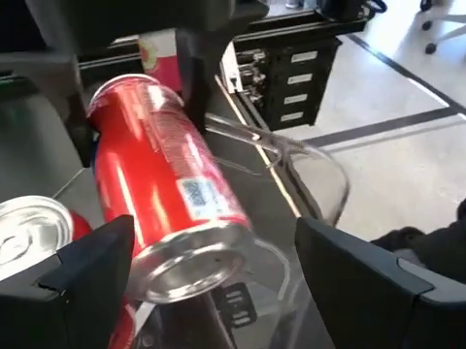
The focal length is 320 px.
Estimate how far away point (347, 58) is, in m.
2.033
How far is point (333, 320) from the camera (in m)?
0.084
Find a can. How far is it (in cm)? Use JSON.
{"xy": [161, 183], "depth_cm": 13.3}
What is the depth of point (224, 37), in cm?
13.7
